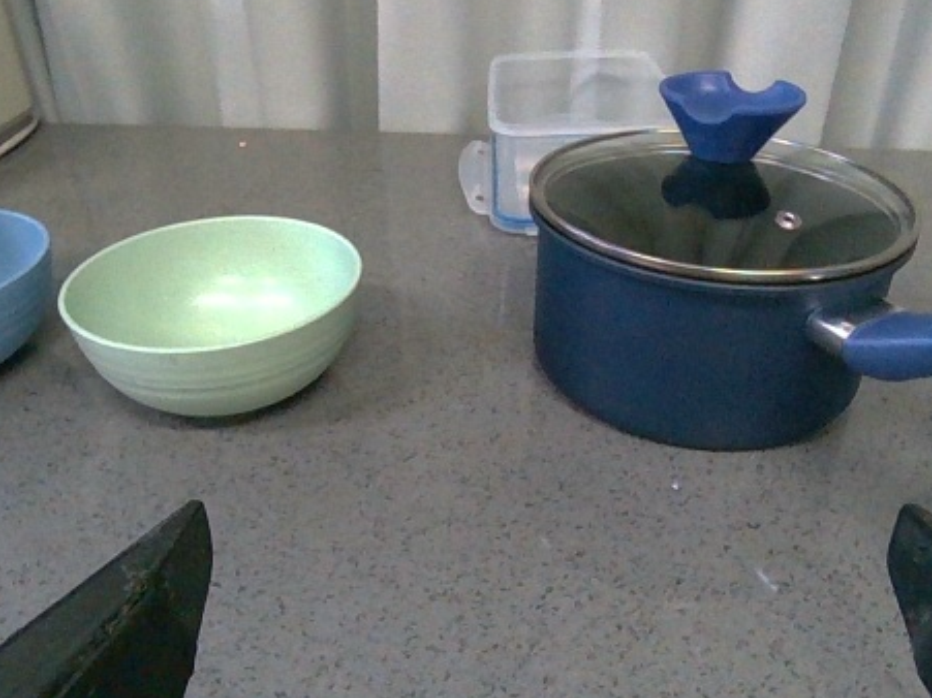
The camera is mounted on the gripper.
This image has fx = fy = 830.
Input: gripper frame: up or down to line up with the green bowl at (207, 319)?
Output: Down
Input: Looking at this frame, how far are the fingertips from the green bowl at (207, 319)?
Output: Roughly 354 millimetres
